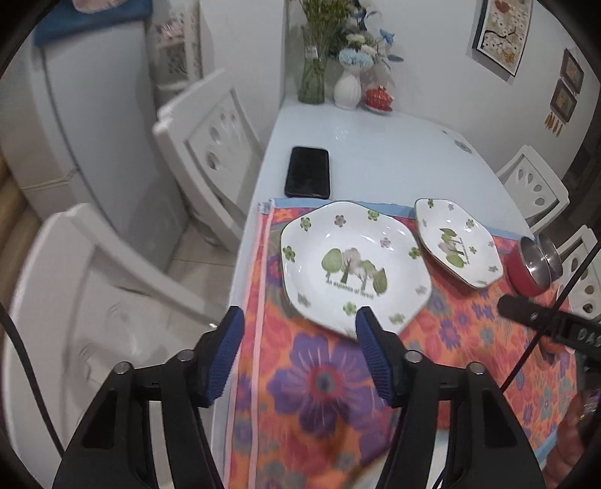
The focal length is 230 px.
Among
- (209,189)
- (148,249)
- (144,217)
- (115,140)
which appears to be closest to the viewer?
(209,189)

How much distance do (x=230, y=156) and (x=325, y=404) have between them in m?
0.484

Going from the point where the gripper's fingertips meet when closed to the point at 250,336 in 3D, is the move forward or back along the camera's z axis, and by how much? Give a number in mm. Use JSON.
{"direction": "forward", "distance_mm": 104}

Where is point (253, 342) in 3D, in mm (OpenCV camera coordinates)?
(-48, 97, 230)

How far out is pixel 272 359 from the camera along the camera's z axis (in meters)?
0.221

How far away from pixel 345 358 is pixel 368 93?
2.663 feet

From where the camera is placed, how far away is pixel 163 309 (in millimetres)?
275

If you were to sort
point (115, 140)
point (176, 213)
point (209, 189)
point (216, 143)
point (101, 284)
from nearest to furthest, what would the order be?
point (101, 284)
point (209, 189)
point (216, 143)
point (115, 140)
point (176, 213)

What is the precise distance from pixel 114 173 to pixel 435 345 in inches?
38.55

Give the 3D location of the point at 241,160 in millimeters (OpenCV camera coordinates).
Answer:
(-135, -218, 514)

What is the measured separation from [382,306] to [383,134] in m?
0.535

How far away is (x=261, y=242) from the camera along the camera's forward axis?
316 millimetres

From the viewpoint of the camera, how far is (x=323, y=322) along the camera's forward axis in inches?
8.71

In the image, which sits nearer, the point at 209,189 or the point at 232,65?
the point at 209,189

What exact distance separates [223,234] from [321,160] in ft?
0.790

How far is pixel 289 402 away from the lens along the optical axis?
7.67 inches

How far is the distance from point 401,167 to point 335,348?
17.03 inches

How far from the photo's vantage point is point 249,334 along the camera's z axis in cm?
23.6

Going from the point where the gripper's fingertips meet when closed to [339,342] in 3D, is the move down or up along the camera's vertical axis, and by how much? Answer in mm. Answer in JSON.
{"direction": "down", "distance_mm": 66}

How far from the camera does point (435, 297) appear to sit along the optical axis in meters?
0.277

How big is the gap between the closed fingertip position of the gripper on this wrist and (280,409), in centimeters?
13.6

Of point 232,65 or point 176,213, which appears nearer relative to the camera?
point 232,65

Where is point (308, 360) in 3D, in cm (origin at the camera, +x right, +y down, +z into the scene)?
(1.1, 11.5, 22.4)

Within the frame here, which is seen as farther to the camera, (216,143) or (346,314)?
(216,143)

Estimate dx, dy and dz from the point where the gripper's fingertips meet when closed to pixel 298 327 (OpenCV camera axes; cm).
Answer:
(0.0, 4.9, 11.5)

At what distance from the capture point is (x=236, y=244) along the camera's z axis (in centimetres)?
43.7

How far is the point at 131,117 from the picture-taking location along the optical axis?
58.0 cm
